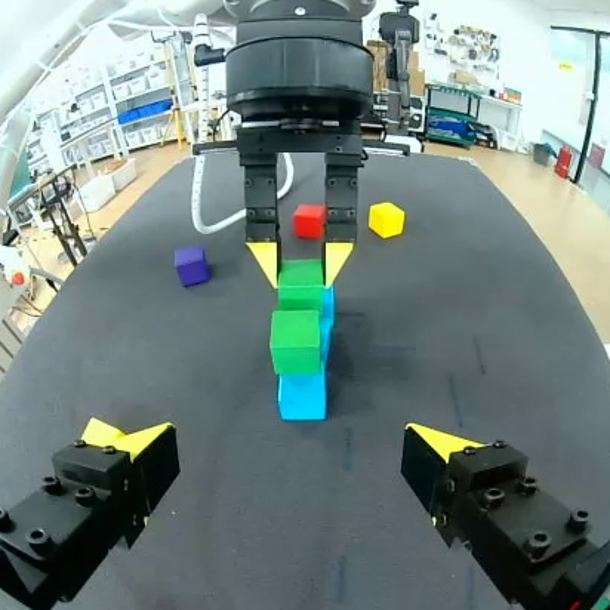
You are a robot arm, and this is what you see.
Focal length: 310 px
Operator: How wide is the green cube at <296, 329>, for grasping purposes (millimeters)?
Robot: 30
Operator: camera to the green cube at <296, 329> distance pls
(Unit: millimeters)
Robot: 190
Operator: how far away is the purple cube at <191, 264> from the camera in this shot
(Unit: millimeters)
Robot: 300
